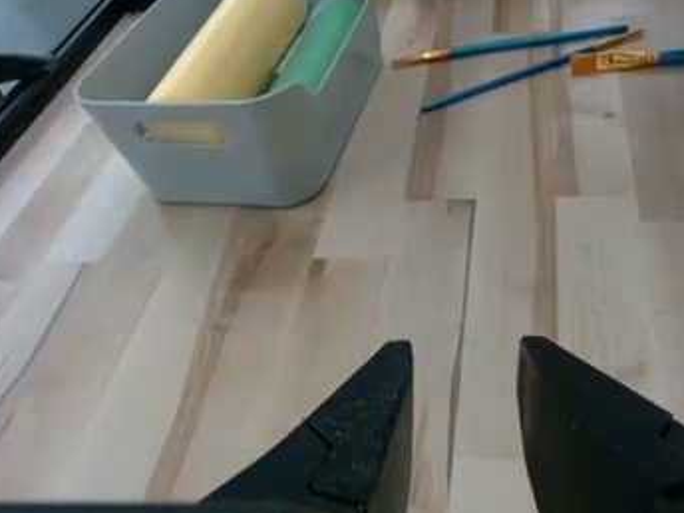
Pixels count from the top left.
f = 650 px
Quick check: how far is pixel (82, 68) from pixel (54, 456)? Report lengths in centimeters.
39 centimeters.

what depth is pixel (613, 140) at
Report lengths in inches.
15 inches.

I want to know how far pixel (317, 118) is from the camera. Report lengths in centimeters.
37 centimeters.

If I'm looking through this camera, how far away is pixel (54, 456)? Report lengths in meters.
0.31 meters.

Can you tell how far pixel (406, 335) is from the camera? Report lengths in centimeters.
31 centimeters.

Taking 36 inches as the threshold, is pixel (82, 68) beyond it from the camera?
No.

